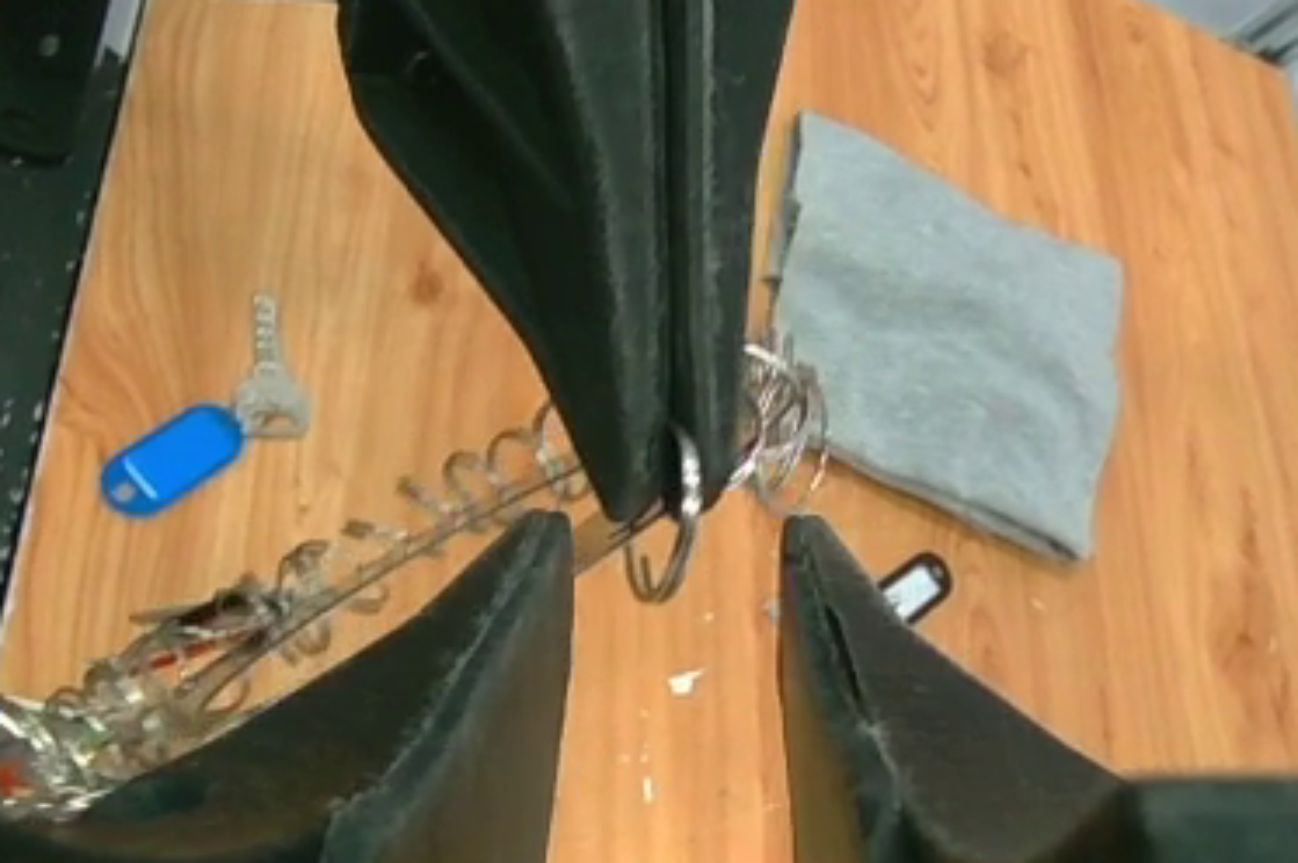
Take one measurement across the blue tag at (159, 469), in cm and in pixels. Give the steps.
Physical span ≈ 4.6 cm
Edge pixels: (109, 503), (236, 418)
Span in the image = √((236 - 109)² + (503 - 418)²) = 153 px
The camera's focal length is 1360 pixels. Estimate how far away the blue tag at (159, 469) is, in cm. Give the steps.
Depth = focal length × physical span / span in the image = 1360 × 4.6 / 153 = 40.9 cm
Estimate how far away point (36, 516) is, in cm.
40.1
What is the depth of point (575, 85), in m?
0.15
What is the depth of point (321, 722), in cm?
8.7
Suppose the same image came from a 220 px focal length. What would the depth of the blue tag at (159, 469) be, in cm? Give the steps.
Depth = focal length × physical span / span in the image = 220 × 4.6 / 153 = 6.6 cm
